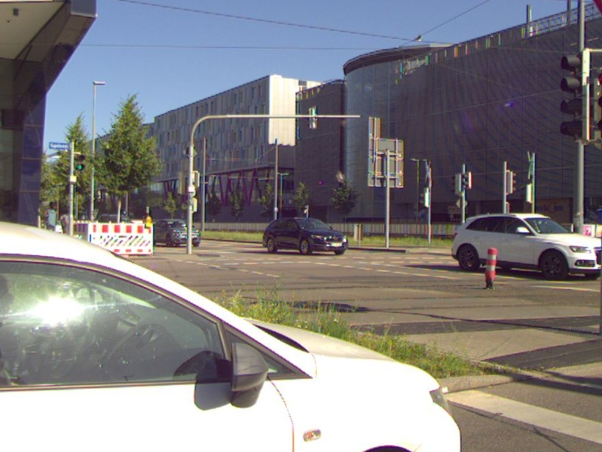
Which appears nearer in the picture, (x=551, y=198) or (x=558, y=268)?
(x=558, y=268)

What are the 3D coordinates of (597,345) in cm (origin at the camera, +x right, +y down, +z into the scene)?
(326, 126, 828)

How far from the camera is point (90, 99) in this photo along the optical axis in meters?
39.6

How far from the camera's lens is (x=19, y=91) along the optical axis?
99.5ft

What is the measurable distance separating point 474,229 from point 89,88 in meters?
26.1

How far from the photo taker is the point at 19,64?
3296cm

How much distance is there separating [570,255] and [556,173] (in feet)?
207

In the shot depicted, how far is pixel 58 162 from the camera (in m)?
43.4

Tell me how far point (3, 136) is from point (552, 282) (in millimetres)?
26617

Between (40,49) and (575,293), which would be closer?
(575,293)

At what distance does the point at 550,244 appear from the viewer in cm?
1898

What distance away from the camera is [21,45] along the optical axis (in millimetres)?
31026

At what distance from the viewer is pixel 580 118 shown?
9.24 meters

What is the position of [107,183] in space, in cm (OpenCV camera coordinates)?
(-962, -205, 3521)

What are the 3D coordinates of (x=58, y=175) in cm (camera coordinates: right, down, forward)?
(-1495, -303, 4368)

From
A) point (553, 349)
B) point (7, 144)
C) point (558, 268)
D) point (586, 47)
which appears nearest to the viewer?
point (553, 349)

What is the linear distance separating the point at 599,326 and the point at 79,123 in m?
39.8

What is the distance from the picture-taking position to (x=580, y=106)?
9.26m

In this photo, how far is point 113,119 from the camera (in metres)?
35.2

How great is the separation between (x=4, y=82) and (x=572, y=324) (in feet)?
98.5

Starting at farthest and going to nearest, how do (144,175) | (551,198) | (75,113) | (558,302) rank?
(551,198) → (75,113) → (144,175) → (558,302)

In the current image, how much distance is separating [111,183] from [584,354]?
30.2 meters

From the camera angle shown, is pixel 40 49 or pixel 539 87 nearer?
pixel 40 49
